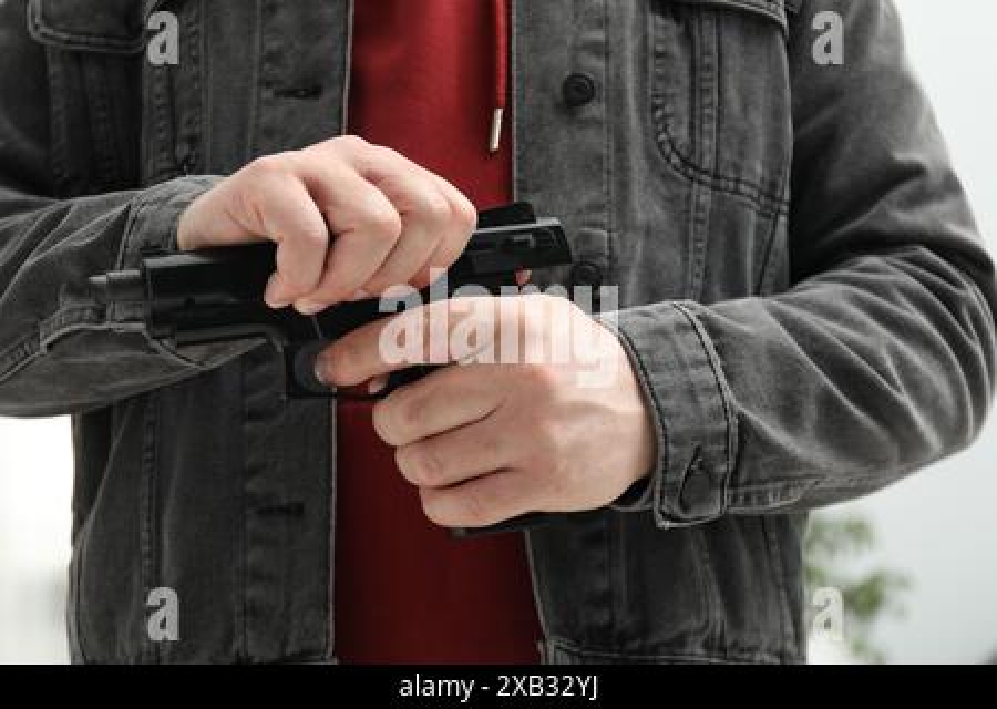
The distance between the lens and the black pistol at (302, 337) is seventy-eight centimetres.
